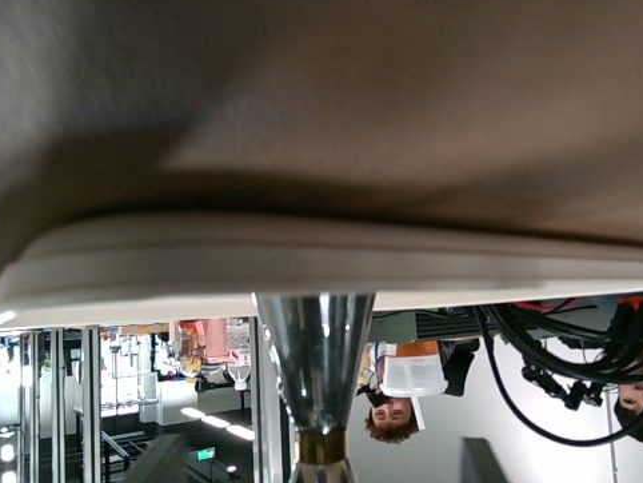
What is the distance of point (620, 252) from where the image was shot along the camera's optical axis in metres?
0.16

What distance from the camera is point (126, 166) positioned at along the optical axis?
67mm

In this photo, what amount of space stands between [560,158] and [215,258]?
5.2 cm

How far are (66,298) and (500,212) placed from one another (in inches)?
3.30

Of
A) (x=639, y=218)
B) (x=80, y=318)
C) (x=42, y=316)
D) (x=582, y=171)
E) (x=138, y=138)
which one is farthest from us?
(x=80, y=318)

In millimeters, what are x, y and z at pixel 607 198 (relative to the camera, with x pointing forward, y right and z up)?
(100, 57, 9)

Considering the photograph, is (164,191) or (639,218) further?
(639,218)

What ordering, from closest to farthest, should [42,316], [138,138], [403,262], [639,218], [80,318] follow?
[138,138]
[403,262]
[639,218]
[42,316]
[80,318]

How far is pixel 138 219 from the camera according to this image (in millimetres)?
82

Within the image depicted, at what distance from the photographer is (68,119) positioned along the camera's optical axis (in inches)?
2.04

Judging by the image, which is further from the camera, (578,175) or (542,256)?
(542,256)

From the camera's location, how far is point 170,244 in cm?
7.9

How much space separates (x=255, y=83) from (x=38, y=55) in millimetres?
16

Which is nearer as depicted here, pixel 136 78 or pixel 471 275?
pixel 136 78

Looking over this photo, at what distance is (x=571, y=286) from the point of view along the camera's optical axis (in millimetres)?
144

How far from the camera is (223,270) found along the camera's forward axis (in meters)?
0.08

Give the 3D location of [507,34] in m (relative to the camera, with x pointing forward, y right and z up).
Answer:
(0.039, 0.014, 0.015)

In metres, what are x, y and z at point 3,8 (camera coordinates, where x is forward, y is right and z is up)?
(0.034, -0.020, 0.014)

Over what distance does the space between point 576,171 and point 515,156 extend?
0.01m

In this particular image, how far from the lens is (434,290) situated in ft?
0.35

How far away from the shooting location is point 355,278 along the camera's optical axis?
9.2cm

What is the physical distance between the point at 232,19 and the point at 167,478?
0.411ft

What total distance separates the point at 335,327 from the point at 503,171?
0.07 meters
